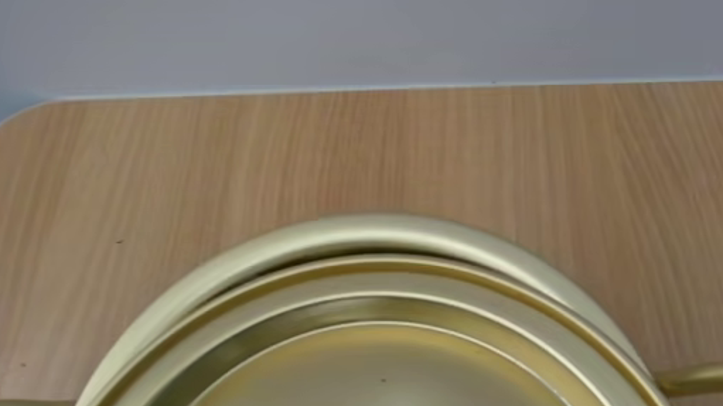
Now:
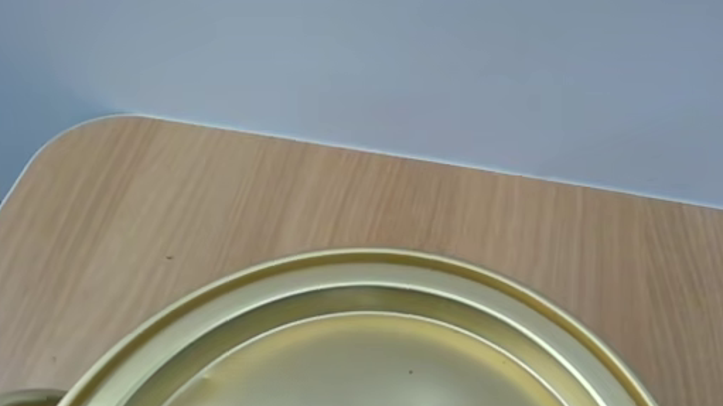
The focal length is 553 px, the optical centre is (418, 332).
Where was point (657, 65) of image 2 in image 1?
out of view
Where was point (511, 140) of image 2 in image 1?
[452, 48]
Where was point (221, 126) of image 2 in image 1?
[149, 95]
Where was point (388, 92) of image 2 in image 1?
[308, 20]
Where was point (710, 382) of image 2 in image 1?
[704, 270]
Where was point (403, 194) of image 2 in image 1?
[350, 130]
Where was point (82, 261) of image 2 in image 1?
[33, 262]
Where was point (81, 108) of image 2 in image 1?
[2, 103]
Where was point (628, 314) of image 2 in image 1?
[607, 214]
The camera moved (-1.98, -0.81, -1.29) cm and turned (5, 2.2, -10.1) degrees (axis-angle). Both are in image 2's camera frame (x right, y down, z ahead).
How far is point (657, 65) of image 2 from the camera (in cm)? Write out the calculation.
Same point in image 1: out of view, so can't triangulate
Depth ≈ 22.6 cm
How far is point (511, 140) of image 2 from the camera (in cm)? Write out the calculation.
Same point in image 1: (452, 48)
Lens distortion: small
Corrected for the turn = (452, 48) rotated by (-5, -2.2, 10.1) degrees = (473, 115)
Shift in x = 473 - 511 = -38 px
Pixels from centre = 473 - 418 = 55 px
Depth = (focal length × move right - pixels from centre × move ahead) / shift = (553 × (-1.98) - 55 × (-1.29)) / (-38) = (-1094.94 - (-70.95)) / (-38) = -1023.99 / (-38) = 26.9 cm
